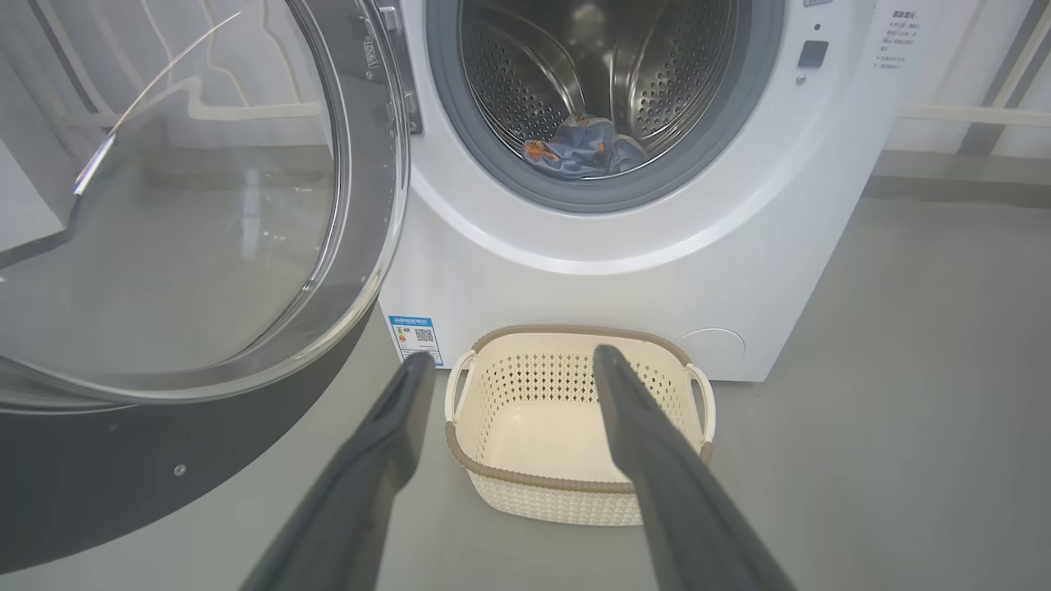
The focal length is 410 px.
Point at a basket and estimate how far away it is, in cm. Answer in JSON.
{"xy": [523, 421], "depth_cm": 58.0}
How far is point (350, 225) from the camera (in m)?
0.313
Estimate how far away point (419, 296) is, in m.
0.543
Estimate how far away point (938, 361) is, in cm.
62.5
